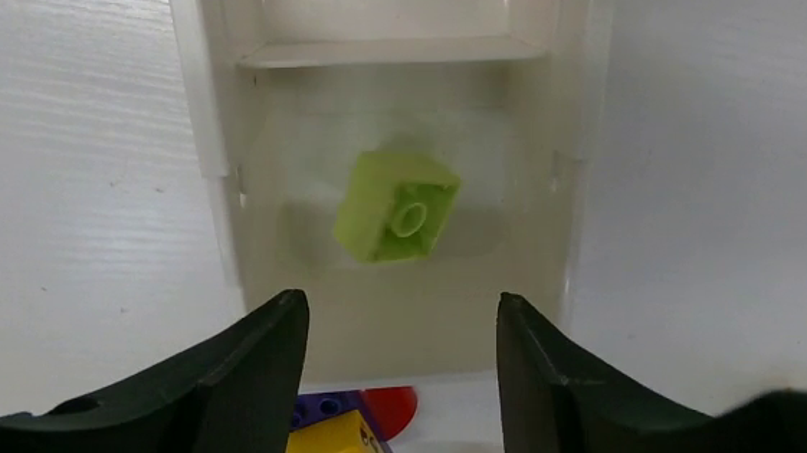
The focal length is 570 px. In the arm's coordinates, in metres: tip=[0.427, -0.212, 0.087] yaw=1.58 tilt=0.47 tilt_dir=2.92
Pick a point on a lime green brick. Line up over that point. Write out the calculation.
Lime green brick: pixel (397, 203)
Spot straight below the gripper: (380, 233)
Error right in the image ≈ 0.005 m
Error up in the image ≈ 0.012 m
Image right, in the arm's axes = (cos(yaw), sin(yaw)) = (cos(1.58), sin(1.58)) = (-0.009, 1.000)
Image up, in the arm's axes = (-sin(yaw), cos(yaw)) = (-1.000, -0.009)
Move = error right × image right + error up × image up = 0.005 × (-0.009, 1.000) + 0.012 × (-1.000, -0.009) = (-0.012, 0.005) m
New position = tip + move = (0.427, -0.212) + (-0.012, 0.005) = (0.415, -0.207) m
Length of the move = √((-0.012)² + 0.005²) = 0.013 m
Already lined up (within 0.02 m)? 0.013 < 0.02, so yes
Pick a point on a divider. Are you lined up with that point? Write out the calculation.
Divider: pixel (387, 53)
Spot straight below the gripper: (380, 233)
Error right in the image ≈ 0.003 m
Error up in the image ≈ 0.059 m
Image right, in the arm's axes = (cos(yaw), sin(yaw)) = (cos(1.58), sin(1.58)) = (-0.009, 1.000)
Image up, in the arm's axes = (-sin(yaw), cos(yaw)) = (-1.000, -0.009)
Move = error right × image right + error up × image up = 0.003 × (-0.009, 1.000) + 0.059 × (-1.000, -0.009) = (-0.059, 0.002) m
New position = tip + move = (0.427, -0.212) + (-0.059, 0.002) = (0.368, -0.210) m
Length of the move = √((-0.059)² + 0.002²) = 0.059 m
Lined up (within 0.02 m)? 0.059 ≥ 0.02, so no
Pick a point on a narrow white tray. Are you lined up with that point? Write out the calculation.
Narrow white tray: pixel (202, 108)
Spot straight below the gripper: (380, 233)
Error right in the image ≈ -0.045 m
Error up in the image ≈ 0.050 m
Image right, in the arm's axes = (cos(yaw), sin(yaw)) = (cos(1.58), sin(1.58)) = (-0.009, 1.000)
Image up, in the arm's axes = (-sin(yaw), cos(yaw)) = (-1.000, -0.009)
Move = error right × image right + error up × image up = -0.045 × (-0.009, 1.000) + 0.050 × (-1.000, -0.009) = (-0.050, -0.045) m
New position = tip + move = (0.427, -0.212) + (-0.050, -0.045) = (0.377, -0.257) m
Length of the move = √((-0.050)² + (-0.045)²) = 0.067 m
Lined up (within 0.02 m)? 0.067 ≥ 0.02, so no
